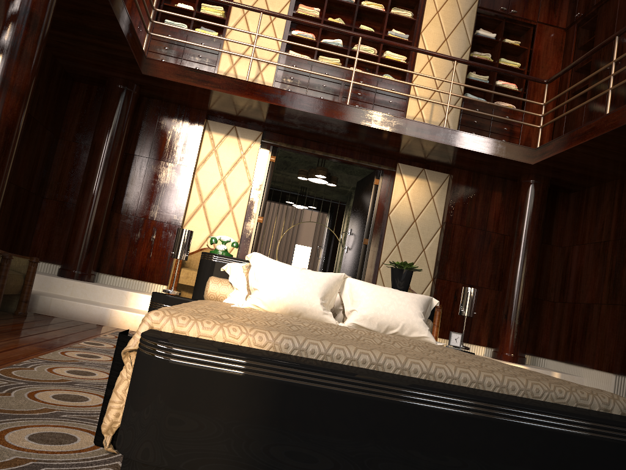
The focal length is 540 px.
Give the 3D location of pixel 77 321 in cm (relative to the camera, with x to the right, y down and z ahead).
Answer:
(-181, 66, 416)

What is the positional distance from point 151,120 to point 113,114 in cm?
48

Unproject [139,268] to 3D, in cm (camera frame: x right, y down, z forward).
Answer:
(-171, 33, 536)

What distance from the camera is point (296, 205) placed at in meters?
7.66

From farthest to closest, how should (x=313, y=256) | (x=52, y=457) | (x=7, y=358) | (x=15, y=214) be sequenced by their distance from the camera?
(x=313, y=256) → (x=15, y=214) → (x=7, y=358) → (x=52, y=457)

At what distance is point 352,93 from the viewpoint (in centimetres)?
598

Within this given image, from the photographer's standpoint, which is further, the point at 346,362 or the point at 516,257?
the point at 516,257

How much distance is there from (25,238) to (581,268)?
17.9 ft

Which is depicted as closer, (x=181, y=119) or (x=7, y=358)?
(x=7, y=358)

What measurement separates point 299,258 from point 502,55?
3.67 metres

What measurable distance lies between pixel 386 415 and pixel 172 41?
5425 mm

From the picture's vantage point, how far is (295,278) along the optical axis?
270 cm

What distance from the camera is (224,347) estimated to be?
1334 mm

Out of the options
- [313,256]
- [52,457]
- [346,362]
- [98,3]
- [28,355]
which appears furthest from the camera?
[313,256]

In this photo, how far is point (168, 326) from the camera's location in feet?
4.72

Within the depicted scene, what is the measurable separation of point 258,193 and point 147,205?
3.78 ft

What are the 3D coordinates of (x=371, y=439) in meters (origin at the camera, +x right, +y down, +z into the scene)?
(0.13, 0.47, 1.24)

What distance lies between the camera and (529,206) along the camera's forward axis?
556 centimetres

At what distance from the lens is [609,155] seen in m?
4.69

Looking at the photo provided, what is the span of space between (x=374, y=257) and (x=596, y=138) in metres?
2.45

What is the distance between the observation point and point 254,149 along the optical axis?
5.72 metres

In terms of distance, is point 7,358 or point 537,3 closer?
point 7,358

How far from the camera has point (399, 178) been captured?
5890 millimetres
